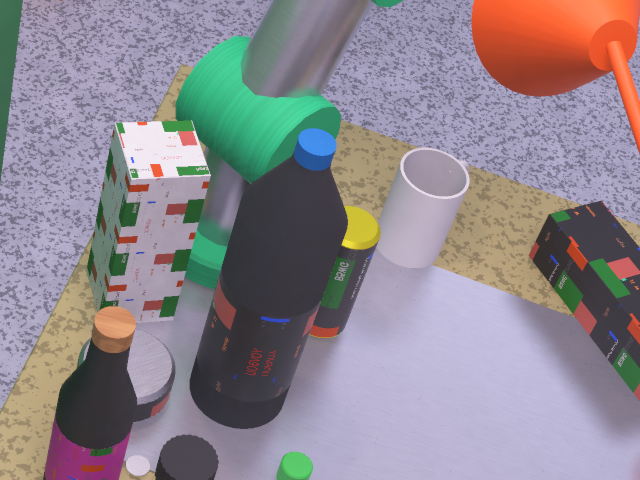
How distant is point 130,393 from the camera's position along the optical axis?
1145 millimetres

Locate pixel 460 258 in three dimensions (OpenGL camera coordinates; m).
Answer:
(0.144, -0.019, -1.559)

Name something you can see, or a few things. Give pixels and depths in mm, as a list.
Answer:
- coin (137, 466): 1287 mm
- bottle (96, 406): 1128 mm

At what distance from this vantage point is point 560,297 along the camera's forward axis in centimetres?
155.0

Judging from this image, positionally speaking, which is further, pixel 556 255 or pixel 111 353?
pixel 556 255

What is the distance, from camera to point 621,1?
1.134 m

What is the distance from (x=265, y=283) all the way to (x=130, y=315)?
0.143m

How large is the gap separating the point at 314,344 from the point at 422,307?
0.424 feet

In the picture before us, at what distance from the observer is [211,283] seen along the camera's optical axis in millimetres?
1437

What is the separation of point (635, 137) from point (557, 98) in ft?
6.810

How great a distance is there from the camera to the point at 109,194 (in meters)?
1.322

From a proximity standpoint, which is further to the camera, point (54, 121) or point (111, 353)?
point (54, 121)

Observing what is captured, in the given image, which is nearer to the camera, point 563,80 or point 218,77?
point 563,80

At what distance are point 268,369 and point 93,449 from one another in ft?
0.620

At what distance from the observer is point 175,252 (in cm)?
133.6

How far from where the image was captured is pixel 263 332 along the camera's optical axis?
1.247 metres

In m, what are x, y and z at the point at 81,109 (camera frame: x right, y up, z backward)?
(-0.437, 0.239, -2.778)

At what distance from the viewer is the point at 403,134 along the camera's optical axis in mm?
2945
